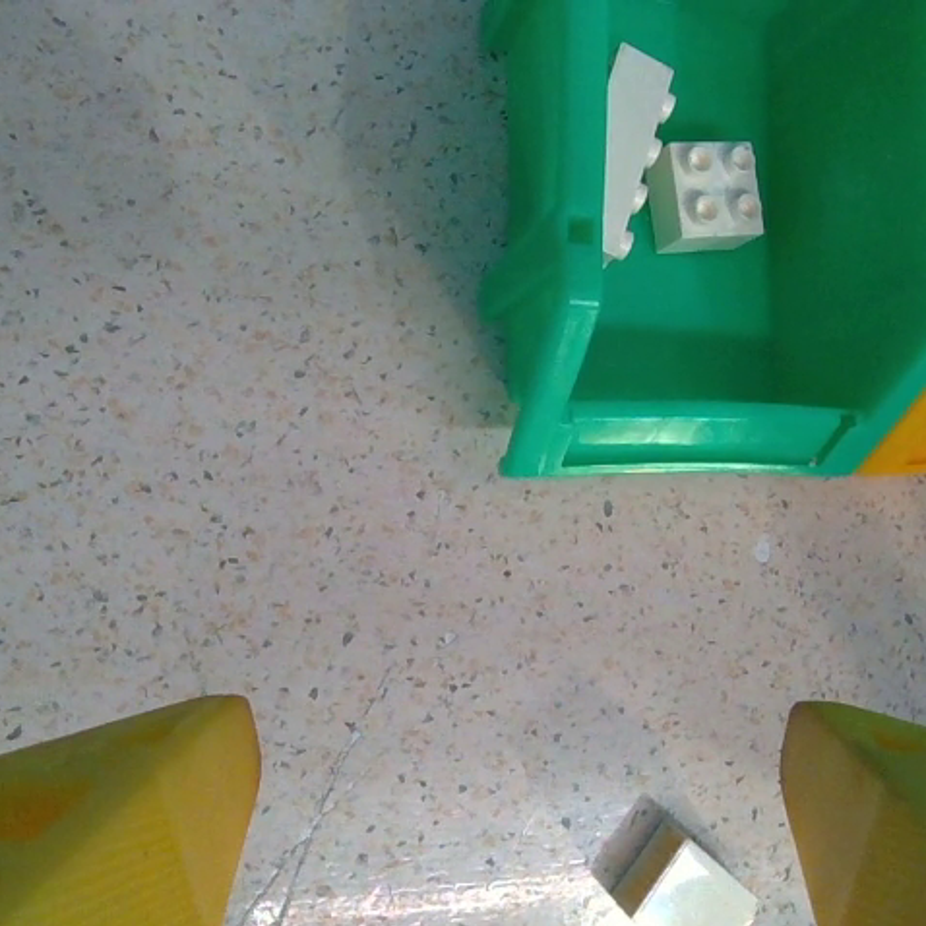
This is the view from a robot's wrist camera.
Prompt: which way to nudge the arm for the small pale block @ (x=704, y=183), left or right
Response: right

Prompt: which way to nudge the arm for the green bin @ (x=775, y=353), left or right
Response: right

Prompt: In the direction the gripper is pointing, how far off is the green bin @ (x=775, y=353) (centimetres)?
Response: 19.7 cm

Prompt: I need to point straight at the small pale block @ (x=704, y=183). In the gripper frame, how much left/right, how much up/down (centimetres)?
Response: 6.0 cm right / 4.3 cm up

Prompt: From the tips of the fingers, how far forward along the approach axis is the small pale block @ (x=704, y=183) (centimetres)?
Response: 19.7 cm

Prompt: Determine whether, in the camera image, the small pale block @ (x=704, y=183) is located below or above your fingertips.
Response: above

